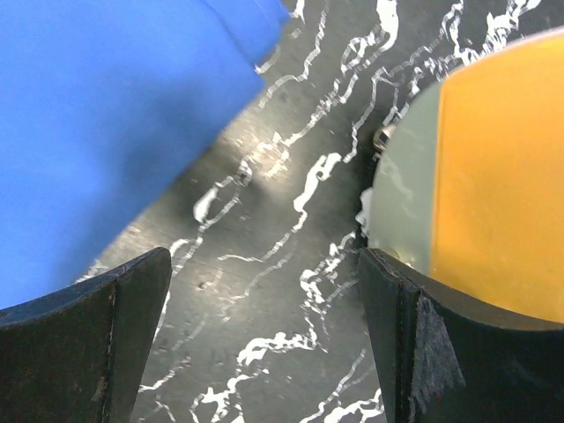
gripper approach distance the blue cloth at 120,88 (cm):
11.4
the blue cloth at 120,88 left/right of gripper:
left
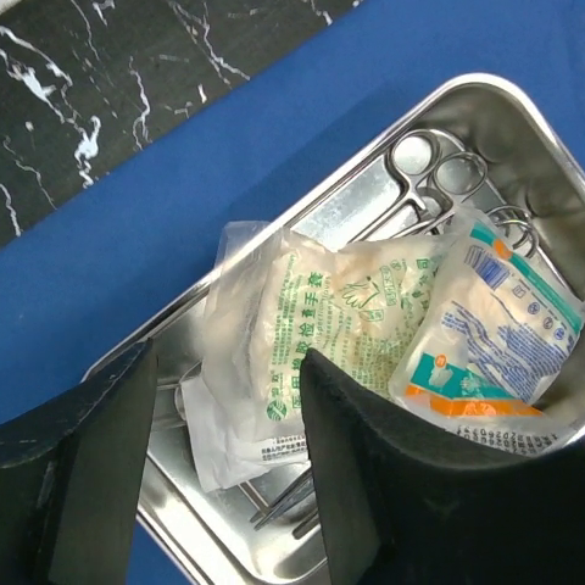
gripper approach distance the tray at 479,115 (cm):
12.7
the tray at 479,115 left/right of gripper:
right
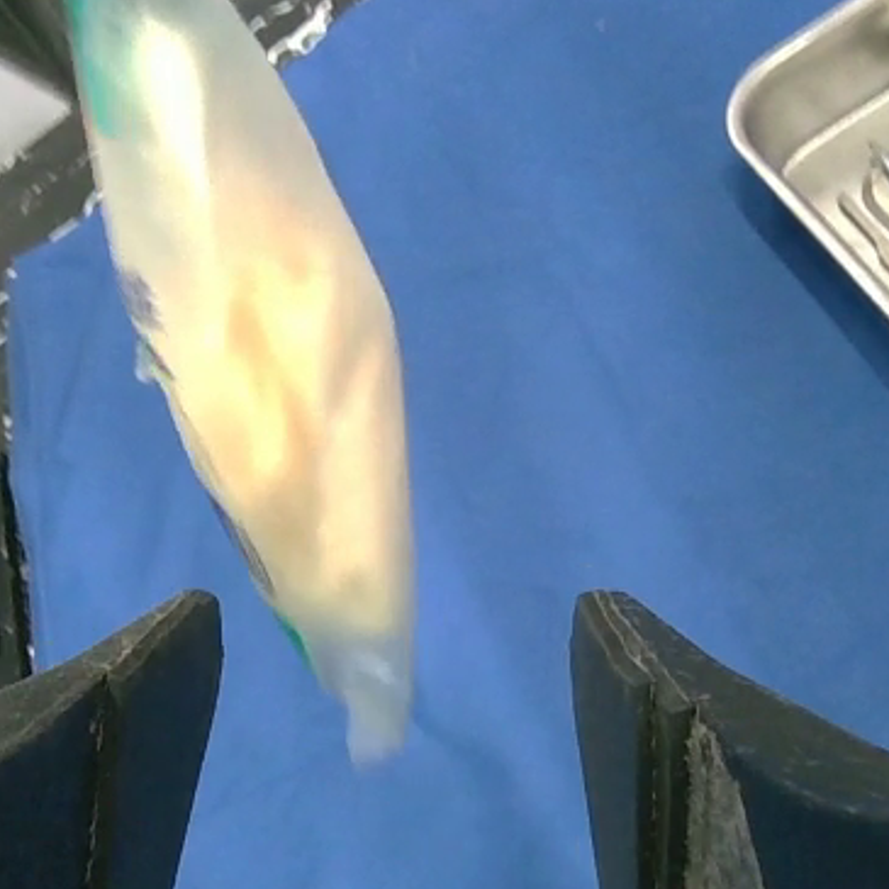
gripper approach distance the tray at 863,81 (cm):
25.5
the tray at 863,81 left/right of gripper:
right
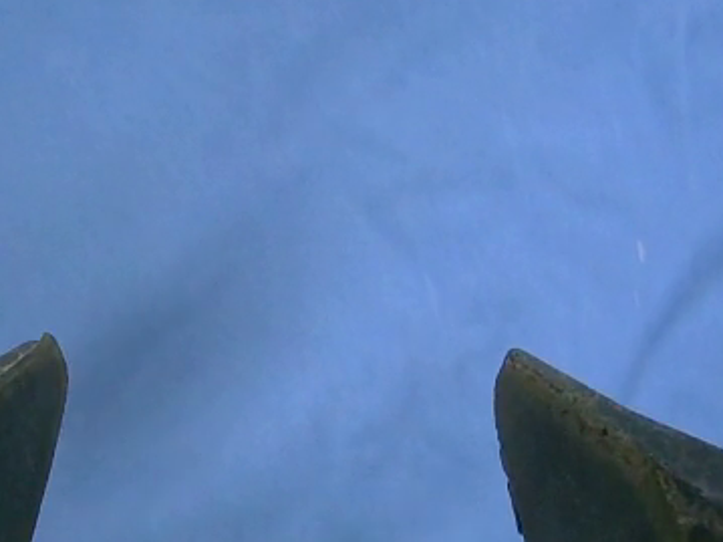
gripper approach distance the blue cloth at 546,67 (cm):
13.2
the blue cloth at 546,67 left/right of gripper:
right
